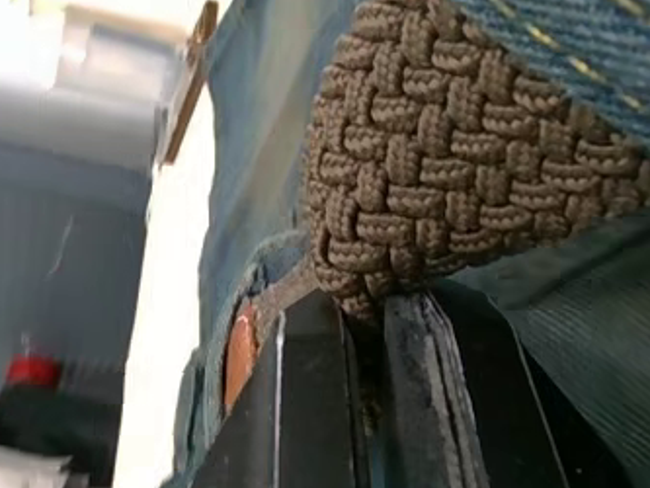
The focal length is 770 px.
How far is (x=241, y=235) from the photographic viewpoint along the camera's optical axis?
38.4 cm

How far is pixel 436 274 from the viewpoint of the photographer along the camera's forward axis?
0.257 ft

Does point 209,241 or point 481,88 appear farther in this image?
point 209,241

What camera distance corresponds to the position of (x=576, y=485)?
0.196 feet

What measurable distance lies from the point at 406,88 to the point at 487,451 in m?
0.034

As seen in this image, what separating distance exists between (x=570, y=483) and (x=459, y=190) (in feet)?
0.091

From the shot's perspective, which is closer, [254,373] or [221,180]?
[254,373]

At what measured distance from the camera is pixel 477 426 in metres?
0.062

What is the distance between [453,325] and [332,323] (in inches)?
0.45

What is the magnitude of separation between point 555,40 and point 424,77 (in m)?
0.013

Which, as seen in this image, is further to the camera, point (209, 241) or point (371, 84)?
point (209, 241)

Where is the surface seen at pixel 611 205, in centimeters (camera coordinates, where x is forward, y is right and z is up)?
(6.8, 2.6, 0.3)

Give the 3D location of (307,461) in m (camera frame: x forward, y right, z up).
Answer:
(0.061, -0.001, -0.017)

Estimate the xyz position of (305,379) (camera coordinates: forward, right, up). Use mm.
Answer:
(67, -2, -12)

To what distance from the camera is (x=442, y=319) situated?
0.073m

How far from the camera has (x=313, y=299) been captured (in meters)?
0.079

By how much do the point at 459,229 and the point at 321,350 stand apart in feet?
0.058

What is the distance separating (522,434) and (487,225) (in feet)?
0.067

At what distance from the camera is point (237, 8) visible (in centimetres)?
54.6

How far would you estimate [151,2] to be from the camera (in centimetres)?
75.5

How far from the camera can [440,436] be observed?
0.204 ft
